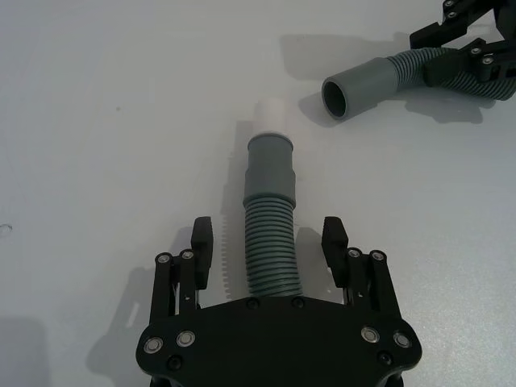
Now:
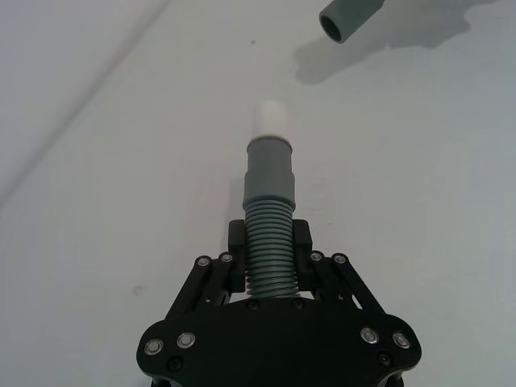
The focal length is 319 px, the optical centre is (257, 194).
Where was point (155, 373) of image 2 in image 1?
on the gripper
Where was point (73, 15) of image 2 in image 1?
out of view
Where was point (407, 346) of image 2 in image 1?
on the gripper
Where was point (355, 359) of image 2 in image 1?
on the gripper
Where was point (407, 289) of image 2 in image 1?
hidden
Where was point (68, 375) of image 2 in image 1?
out of view
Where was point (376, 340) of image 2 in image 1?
on the gripper
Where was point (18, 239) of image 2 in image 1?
out of view
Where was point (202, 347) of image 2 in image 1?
on the gripper
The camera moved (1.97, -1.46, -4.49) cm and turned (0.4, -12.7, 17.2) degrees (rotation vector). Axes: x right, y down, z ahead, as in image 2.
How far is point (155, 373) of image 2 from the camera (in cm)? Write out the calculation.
Same point in image 1: it moves with the camera, so can't triangulate
Depth ≈ 8.4 cm
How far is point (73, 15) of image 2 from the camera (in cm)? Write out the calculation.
Same point in image 1: out of view, so can't triangulate
Depth ≈ 29.7 cm
